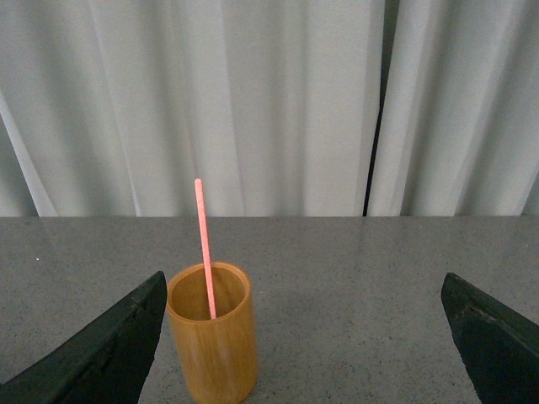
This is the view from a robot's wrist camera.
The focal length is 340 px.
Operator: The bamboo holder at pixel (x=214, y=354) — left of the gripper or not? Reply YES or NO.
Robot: YES
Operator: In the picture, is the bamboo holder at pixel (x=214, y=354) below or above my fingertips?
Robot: In the picture, the bamboo holder at pixel (x=214, y=354) is below the fingertips.
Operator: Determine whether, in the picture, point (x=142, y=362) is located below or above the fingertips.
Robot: Point (x=142, y=362) appears below the fingertips in the picture.
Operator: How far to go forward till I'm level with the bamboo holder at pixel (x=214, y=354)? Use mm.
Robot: The forward offset of the bamboo holder at pixel (x=214, y=354) from the gripper's fingertips along the approach axis is 110 millimetres.
